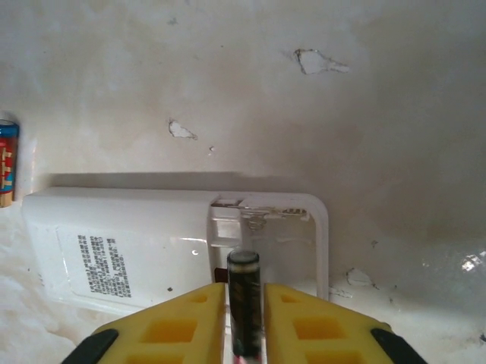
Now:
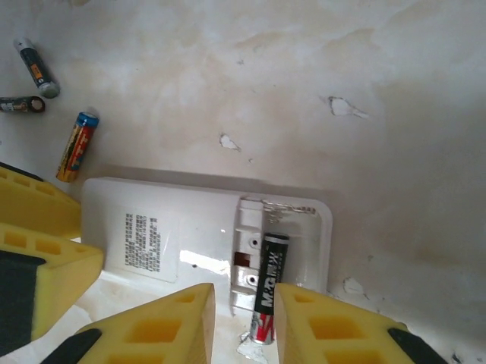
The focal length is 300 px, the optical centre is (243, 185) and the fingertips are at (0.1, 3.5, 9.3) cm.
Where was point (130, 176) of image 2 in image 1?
[75, 184]
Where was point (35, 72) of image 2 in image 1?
out of view
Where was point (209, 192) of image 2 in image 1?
[169, 199]
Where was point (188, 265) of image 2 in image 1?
[162, 289]
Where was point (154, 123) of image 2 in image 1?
[85, 120]
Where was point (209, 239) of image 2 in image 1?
[181, 258]
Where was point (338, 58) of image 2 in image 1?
out of view
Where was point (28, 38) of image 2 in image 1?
out of view
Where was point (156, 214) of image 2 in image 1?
[112, 234]
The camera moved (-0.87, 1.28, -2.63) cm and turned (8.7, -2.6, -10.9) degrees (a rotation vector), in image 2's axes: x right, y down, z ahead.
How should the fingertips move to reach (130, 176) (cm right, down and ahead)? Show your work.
Same point in image 1: (75, 184)
Lens distortion: small
Without the rotation = (75, 184) rotated by (-8.7, 2.6, 10.9) degrees = (91, 199)
Disparity in x = 91 − 130 = -39 px
Pixels from centre = 91 − 243 = -152 px
Depth = (focal length × move right − pixels from centre × move ahead) ÷ disparity = (300 × (-0.87) − (-152) × (-2.63)) ÷ (-39) = (-261 − 399.76) ÷ (-39) = -660.76 ÷ (-39) = 16.9 cm
Right of the camera = (x − centre x) × depth ÷ focal length = (130 − 243) × 16.9 ÷ 300 = -6.4 cm
Down from the camera = (y − centre y) × depth ÷ focal length = (176 − 185) × 16.9 ÷ 300 = -0.5 cm
From the fingertips = (right, down, depth) − fingertips = (-6.4, -0.5, 16.9) − (0.1, 3.5, 9.3) = (-6.5, -4.0, 7.6) cm
Between the fingers? no
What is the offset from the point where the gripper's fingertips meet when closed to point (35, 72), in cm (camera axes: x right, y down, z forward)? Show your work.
Same point in image 1: out of view, so can't triangulate
Depth ≈ 17.7 cm
Right of the camera ≈ -12.5 cm
Down from the camera ≈ -6.8 cm
From the fingertips = (right, down, depth) − fingertips = (-12.5, -6.8, 17.7) − (0.1, 3.5, 9.3) = (-12.6, -10.3, 8.4) cm
Between the fingers? no
